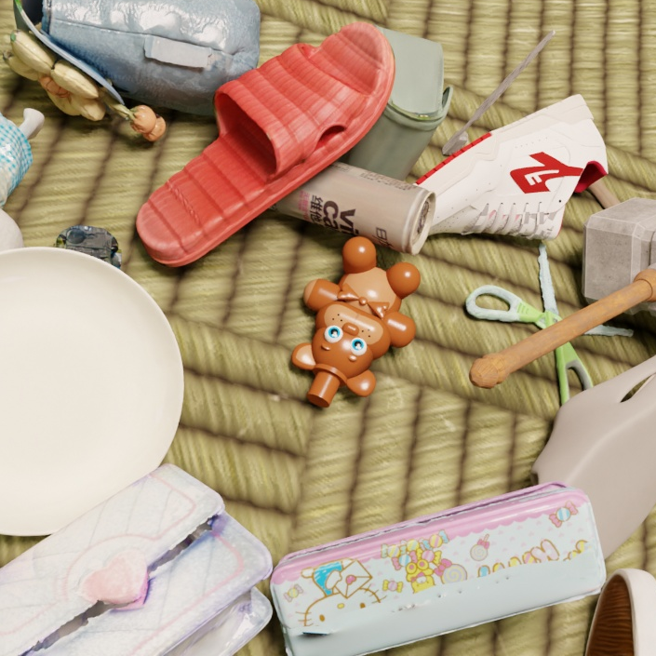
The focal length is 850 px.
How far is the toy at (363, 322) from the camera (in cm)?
65.9
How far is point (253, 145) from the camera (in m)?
0.612
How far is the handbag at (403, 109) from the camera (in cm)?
72.3
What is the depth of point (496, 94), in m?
0.725
